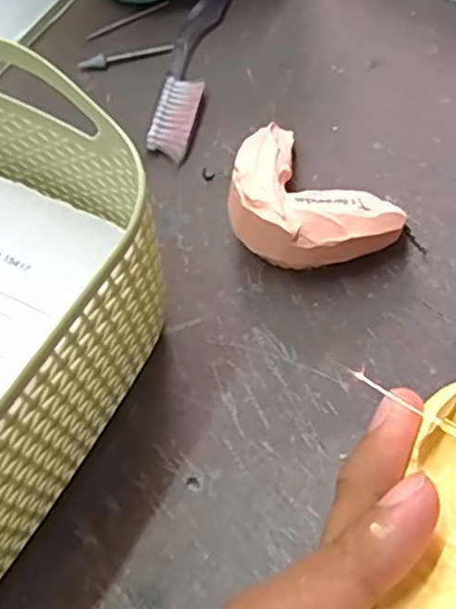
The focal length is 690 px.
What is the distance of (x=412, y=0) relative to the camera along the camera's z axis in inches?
12.26

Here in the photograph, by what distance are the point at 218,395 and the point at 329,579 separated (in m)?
0.118

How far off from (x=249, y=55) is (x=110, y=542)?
0.675 feet

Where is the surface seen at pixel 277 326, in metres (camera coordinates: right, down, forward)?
(0.018, 0.007, 0.253)

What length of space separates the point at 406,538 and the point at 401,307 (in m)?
0.128

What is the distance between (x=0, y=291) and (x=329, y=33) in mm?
187

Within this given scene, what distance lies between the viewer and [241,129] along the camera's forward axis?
0.953ft

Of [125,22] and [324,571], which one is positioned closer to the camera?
[324,571]

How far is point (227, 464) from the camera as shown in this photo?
0.772ft

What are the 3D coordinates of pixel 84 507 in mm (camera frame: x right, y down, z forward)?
(-44, 63, 235)

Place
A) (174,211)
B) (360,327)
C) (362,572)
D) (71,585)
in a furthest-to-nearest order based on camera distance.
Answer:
(174,211), (360,327), (71,585), (362,572)

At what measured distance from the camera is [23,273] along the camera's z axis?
23.2 cm

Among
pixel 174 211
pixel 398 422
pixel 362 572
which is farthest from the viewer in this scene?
pixel 174 211

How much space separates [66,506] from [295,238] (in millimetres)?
113

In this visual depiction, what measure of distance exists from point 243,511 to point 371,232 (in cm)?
10.1

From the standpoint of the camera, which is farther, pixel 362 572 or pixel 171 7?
pixel 171 7

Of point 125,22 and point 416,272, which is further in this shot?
point 125,22

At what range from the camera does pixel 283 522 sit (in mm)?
227

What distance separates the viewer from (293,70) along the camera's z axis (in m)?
0.301

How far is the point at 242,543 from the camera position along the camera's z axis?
8.89 inches

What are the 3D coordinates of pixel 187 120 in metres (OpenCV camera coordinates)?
(-0.017, -0.077, 0.287)

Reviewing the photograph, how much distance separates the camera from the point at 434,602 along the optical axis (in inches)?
5.38

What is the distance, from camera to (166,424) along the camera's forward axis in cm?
24.3
